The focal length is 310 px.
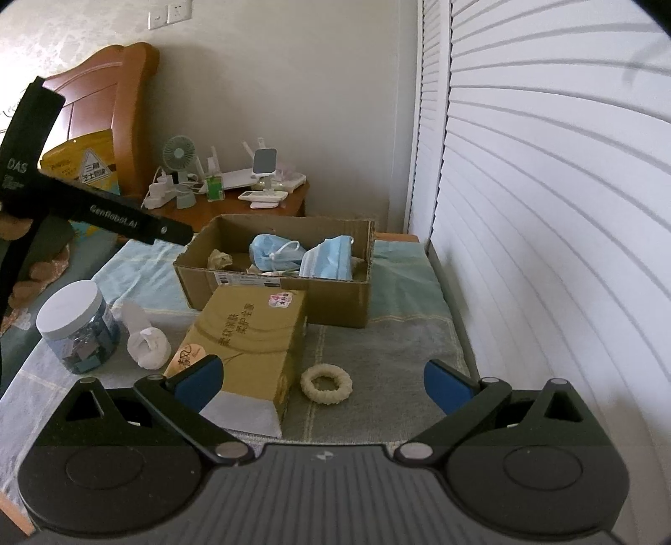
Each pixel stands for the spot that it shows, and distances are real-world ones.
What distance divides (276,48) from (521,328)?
39.46 inches

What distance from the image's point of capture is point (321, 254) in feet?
1.156

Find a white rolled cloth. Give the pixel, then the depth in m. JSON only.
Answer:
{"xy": [146, 342], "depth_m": 0.284}

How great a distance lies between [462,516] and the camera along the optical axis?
3.7 centimetres

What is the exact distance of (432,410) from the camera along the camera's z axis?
25.4cm

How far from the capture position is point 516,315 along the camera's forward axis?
0.767 ft

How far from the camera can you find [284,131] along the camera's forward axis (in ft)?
3.036

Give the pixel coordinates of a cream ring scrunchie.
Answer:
(326, 384)

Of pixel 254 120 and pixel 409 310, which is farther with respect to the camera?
pixel 254 120

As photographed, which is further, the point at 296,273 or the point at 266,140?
the point at 266,140

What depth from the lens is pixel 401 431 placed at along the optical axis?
0.240 meters

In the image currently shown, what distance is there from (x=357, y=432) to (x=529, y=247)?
0.209 metres

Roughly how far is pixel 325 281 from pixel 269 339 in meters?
0.088

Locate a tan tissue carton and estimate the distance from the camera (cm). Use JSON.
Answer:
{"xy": [251, 335], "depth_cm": 25.6}

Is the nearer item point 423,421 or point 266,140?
point 423,421

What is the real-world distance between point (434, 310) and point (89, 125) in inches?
47.68

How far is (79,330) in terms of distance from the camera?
264mm

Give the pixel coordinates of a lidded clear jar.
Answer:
(77, 330)

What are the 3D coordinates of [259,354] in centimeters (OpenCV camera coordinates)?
(-5.2, 5.3, 23.9)

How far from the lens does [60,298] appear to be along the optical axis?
287 millimetres

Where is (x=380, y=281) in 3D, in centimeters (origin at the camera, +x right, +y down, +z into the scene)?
(7.3, -0.8, 41.3)
